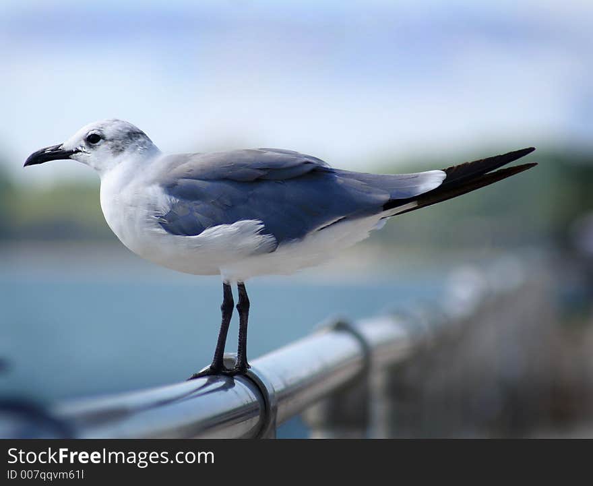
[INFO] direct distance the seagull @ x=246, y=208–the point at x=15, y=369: 30.1 cm
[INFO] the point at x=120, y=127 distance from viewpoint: 95.2 cm
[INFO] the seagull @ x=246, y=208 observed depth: 100.4 cm
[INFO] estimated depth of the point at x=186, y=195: 100.0 cm
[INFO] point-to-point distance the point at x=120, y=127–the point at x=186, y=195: 8.1 cm
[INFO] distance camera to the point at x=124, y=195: 95.1 cm
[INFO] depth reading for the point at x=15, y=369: 75.0 cm
